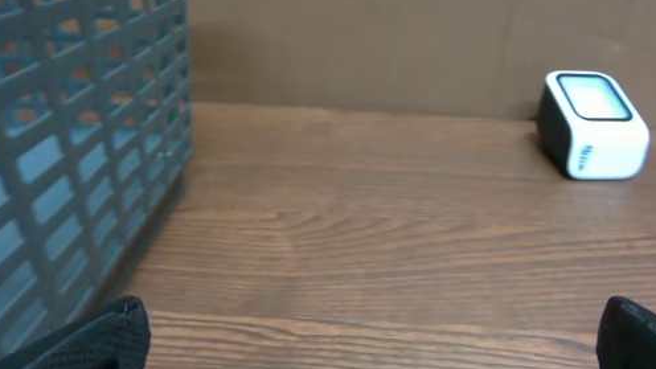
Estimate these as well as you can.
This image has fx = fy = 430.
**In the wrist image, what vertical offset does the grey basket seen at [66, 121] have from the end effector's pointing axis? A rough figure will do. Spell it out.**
two millimetres up

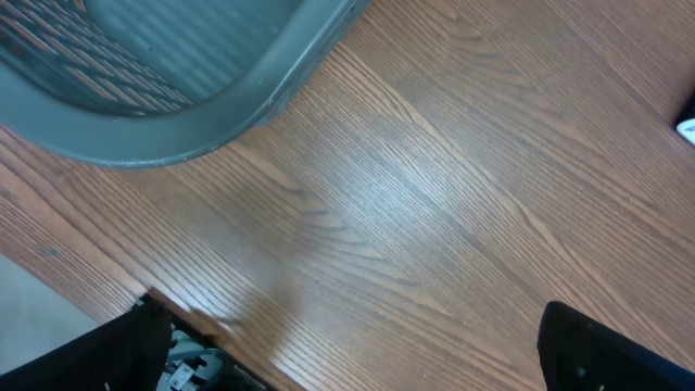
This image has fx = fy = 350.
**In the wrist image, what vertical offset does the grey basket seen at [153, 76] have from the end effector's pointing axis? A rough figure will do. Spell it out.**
twenty-two millimetres up

